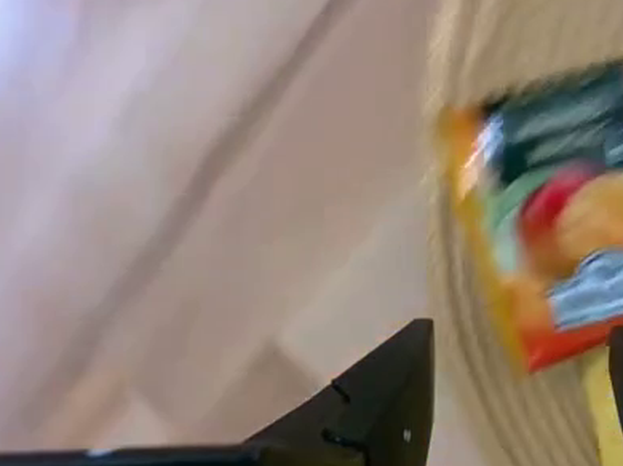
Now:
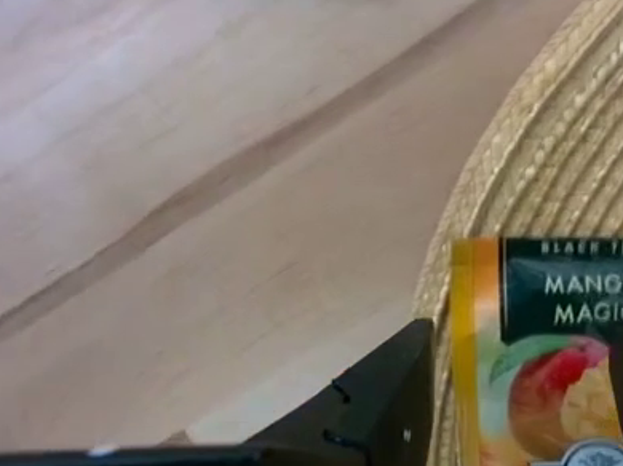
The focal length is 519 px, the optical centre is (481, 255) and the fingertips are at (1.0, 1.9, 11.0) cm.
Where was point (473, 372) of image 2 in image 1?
[478, 228]
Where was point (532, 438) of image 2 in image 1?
[544, 264]
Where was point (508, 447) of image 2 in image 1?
[524, 279]
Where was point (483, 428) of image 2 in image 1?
[499, 271]
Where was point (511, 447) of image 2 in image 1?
[527, 279]
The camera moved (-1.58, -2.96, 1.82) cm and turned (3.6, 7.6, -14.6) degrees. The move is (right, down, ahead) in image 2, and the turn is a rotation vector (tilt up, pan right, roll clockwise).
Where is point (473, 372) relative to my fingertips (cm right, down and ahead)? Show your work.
Same point in image 1: (478, 228)
Lens distortion: small
Corrected for the turn = (478, 228) rotated by (-3.6, -7.6, 14.6) degrees = (412, 252)
Disparity in y = 252 − 372 = -120 px
Pixels from centre = 252 − 255 = -3 px
Depth = (focal length × move down − pixels from centre × move ahead) / disparity = (519 × (-2.96) − (-3) × 1.82) / (-120) = (-1536.24 − (-5.46)) / (-120) = -1530.78 / (-120) = 12.8 cm
Right of the camera = (x − centre x) × depth / focal length = (473 − 481) × 12.8 / 519 = -0.2 cm
Down from the camera = (y − centre y) × depth / focal length = (372 − 255) × 12.8 / 519 = 2.9 cm
From the fingertips = (right, down, depth) − fingertips = (-0.2, 2.9, 12.8) − (1.0, 1.9, 11.0) = (-1.2, 1.0, 1.8) cm
Between the fingers? maybe
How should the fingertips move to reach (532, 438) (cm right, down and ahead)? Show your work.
Same point in image 1: (544, 264)
Lens distortion: small
Corrected for the turn = (544, 264) rotated by (-3.6, -7.6, 14.6) degrees = (467, 303)
Disparity in y = 303 − 438 = -135 px
Pixels from centre = 303 − 255 = 48 px
Depth = (focal length × move down − pixels from centre × move ahead) / disparity = (519 × (-2.96) − 48 × 1.82) / (-135) = (-1536.24 − 87.36) / (-135) = -1623.6 / (-135) = 12.0 cm
Right of the camera = (x − centre x) × depth / focal length = (532 − 481) × 12.0 / 519 = 1.2 cm
Down from the camera = (y − centre y) × depth / focal length = (438 − 255) × 12.0 / 519 = 4.2 cm
From the fingertips = (right, down, depth) − fingertips = (1.2, 4.2, 12.0) − (1.0, 1.9, 11.0) = (0.2, 2.3, 1.0) cm
Between the fingers? no
